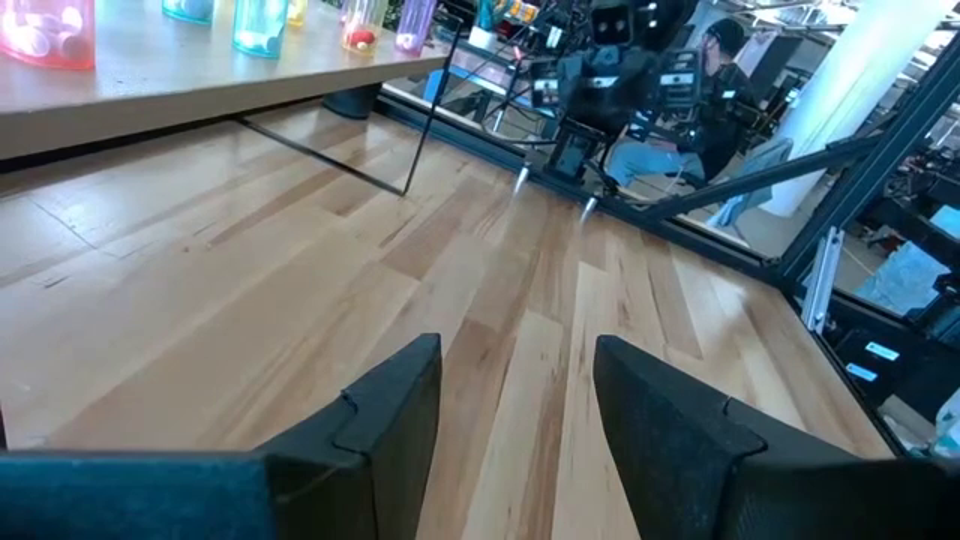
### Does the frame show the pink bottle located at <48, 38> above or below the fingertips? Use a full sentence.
In the frame, the pink bottle located at <48, 38> is above the fingertips.

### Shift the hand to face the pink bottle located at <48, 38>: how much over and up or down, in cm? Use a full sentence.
Getting the TCP in line with the pink bottle located at <48, 38> takes 13.6 cm left and 7.2 cm up.

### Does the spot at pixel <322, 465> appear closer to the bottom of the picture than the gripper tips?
Yes.

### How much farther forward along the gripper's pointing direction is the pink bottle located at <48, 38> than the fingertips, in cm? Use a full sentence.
The along-axis distance from the fingertips to the pink bottle located at <48, 38> works out to 5.7 cm.

